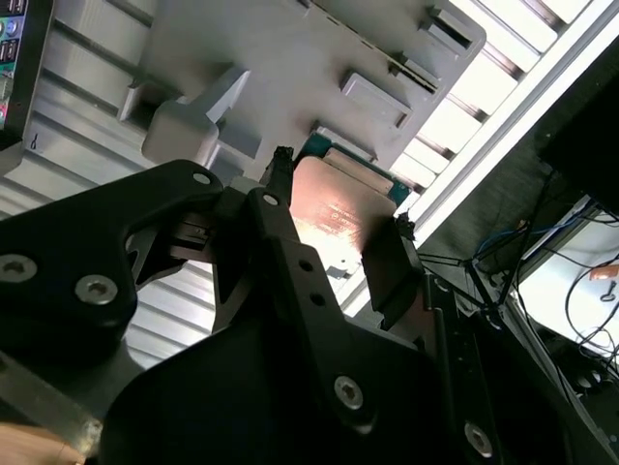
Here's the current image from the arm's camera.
Of the two, point (x=529, y=228) and point (x=53, y=179), which is closest to the camera?
point (x=53, y=179)
What distance is point (x=540, y=306) from the camera at in mm? Just the number.
1384
Tell me the distance between point (x=558, y=115) and point (x=529, y=228). Report lengths in mm. Just the number.
351
When you look at this photo, can you tell me which of the two, point (x=571, y=66) or point (x=305, y=180), is positioned farther away from the camera that took it?
point (x=571, y=66)
Can you tell me which is farther away, point (x=575, y=329) or point (x=558, y=115)?
point (x=575, y=329)
Say how far point (x=571, y=66) is from point (x=53, y=179). Report lengths in mm. Just the number.
454
